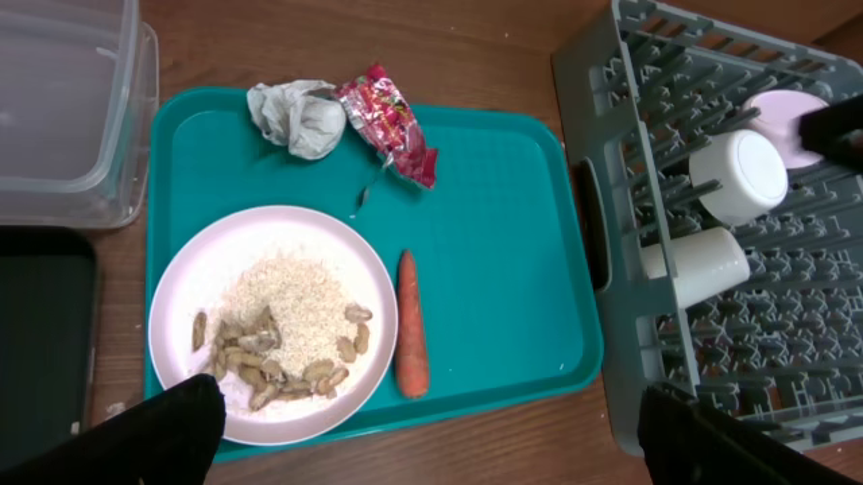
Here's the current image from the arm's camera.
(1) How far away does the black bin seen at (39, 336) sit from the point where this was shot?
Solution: 30.4 cm
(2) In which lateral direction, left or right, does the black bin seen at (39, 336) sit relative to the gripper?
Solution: left
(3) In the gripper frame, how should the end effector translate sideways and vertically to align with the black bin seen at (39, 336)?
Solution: 27.5 cm to the left and 12.0 cm down
